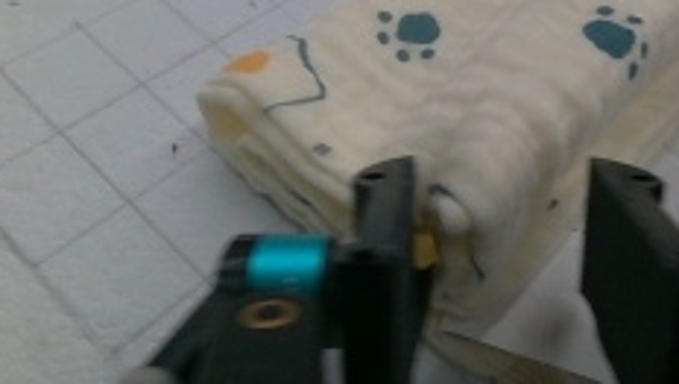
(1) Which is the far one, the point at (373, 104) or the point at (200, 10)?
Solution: Looks like the point at (200, 10).
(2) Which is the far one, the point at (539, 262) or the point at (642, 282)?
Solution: Looks like the point at (539, 262).
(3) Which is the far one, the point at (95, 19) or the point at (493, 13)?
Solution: Looks like the point at (95, 19).
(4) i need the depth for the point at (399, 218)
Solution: Depth: 8.0 cm.
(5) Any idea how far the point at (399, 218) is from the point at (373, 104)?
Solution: Best guess: 3.1 cm.
